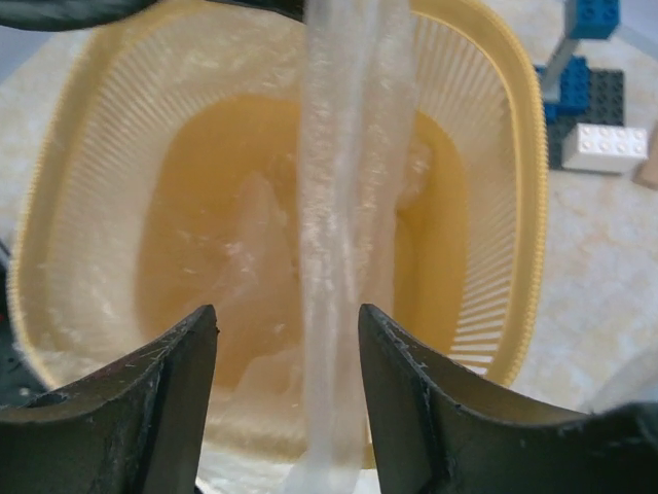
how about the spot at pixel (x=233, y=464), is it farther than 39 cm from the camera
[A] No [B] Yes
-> A
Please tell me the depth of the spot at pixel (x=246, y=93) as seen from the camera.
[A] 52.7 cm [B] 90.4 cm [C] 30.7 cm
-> C
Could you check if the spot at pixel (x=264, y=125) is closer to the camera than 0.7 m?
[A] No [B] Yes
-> B
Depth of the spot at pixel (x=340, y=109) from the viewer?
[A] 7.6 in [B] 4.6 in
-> A
